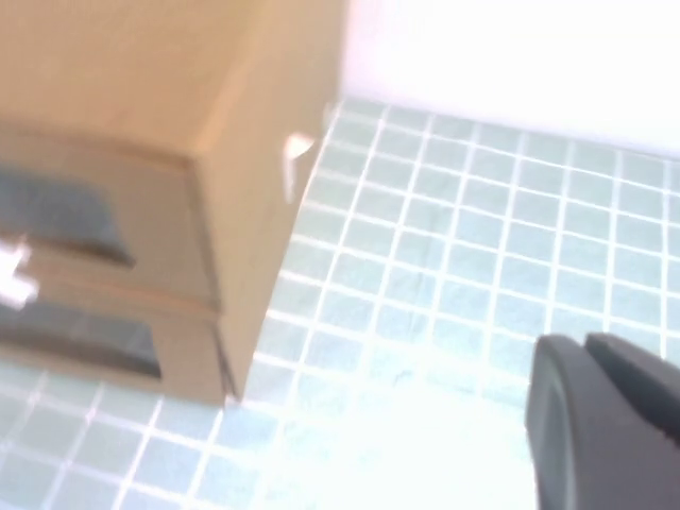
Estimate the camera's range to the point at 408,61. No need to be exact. It's roughly 64 cm from the lens.
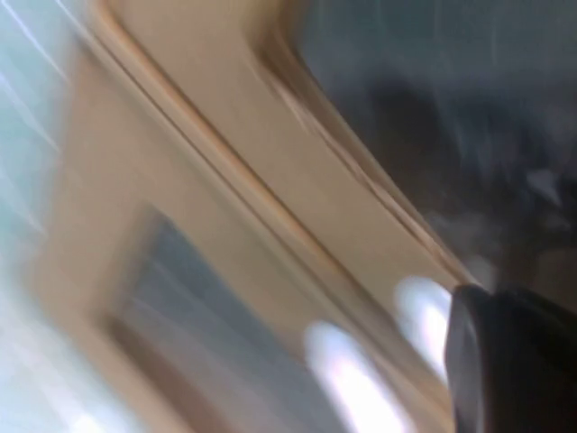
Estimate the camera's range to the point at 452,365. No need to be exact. It's roughly 11 cm from the lens.
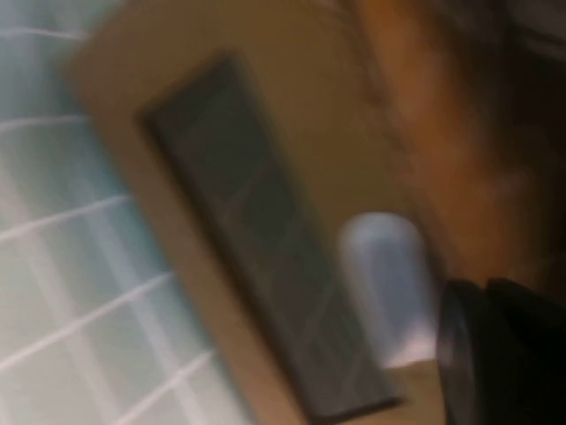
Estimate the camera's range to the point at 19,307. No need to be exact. It's roughly 24 cm from the lens.
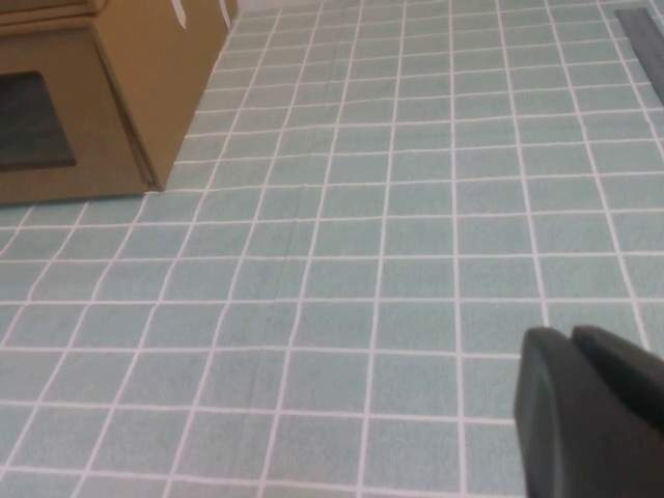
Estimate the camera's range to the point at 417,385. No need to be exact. It's roughly 34 cm from the lens.
